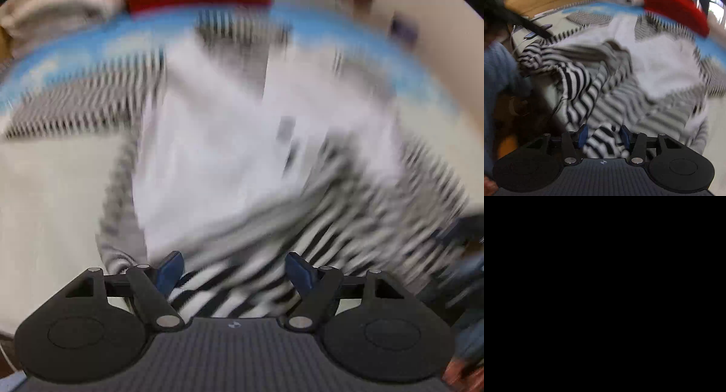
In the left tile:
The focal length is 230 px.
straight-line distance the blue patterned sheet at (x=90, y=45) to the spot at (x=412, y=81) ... 114.1 cm.
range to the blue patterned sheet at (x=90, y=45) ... 46.7 cm.
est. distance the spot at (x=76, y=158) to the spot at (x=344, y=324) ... 35.4 cm.
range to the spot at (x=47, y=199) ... 22.9 cm.
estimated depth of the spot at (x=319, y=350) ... 4.8 cm.
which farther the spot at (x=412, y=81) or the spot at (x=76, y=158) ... The spot at (x=412, y=81).
